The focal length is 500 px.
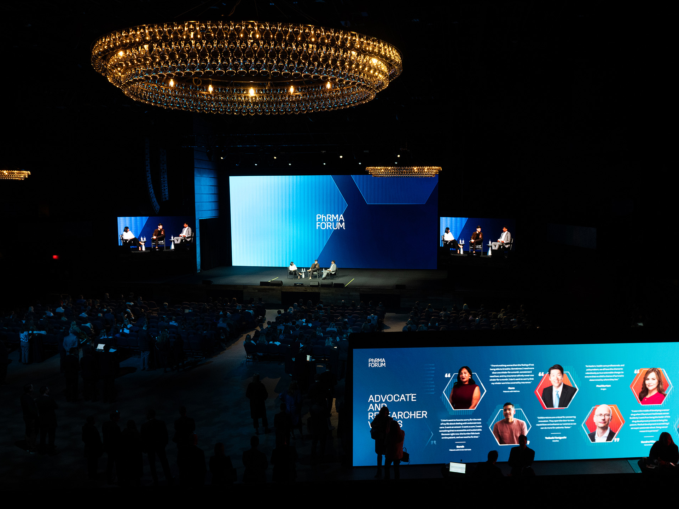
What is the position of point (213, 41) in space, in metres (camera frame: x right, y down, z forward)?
(-0.95, -1.59, 3.72)

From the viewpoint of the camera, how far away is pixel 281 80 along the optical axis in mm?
5528

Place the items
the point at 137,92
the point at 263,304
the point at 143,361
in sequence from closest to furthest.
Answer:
the point at 137,92 < the point at 143,361 < the point at 263,304

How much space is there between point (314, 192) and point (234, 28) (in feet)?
77.7

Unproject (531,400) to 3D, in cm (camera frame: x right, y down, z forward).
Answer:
(299, 228, 780)

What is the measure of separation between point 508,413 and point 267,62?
6.38 m

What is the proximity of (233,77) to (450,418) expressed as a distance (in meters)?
5.84

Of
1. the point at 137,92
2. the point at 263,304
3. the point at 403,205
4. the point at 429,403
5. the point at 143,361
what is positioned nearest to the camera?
the point at 137,92

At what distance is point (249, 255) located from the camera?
2821 centimetres

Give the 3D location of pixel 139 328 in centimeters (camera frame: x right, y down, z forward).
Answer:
(-543, 202, 1353)

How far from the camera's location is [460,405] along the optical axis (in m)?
7.77

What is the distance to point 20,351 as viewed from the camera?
1373 cm

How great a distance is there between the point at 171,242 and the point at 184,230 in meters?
0.90

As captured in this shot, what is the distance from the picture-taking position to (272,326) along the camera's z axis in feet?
44.5

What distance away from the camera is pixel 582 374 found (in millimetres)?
7775

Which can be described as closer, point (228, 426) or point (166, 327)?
point (228, 426)

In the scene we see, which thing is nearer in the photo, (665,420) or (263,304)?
(665,420)

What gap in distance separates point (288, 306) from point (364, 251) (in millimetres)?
8633

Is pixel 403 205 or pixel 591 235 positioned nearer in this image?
pixel 591 235

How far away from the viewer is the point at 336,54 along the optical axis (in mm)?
4027

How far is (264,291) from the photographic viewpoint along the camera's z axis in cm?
2203

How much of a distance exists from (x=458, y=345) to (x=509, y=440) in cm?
178

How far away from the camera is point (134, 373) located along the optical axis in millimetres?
12523
